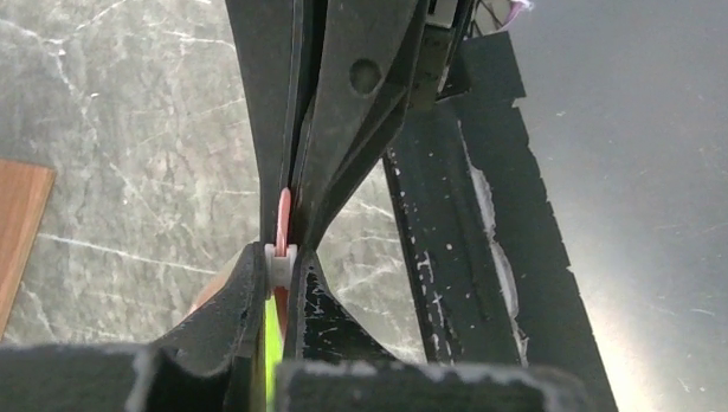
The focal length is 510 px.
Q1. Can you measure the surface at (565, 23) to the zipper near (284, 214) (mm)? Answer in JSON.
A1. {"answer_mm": 410}

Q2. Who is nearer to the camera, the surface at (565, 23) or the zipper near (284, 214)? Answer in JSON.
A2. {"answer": "zipper near (284, 214)"}

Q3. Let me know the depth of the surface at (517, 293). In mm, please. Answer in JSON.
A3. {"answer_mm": 414}

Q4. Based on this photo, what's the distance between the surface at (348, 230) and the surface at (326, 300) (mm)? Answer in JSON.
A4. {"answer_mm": 344}

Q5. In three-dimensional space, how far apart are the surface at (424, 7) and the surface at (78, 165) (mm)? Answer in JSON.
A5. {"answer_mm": 476}

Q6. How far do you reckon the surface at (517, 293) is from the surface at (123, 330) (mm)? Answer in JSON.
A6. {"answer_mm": 343}

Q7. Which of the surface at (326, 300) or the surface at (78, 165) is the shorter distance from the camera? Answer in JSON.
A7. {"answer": "surface at (326, 300)"}

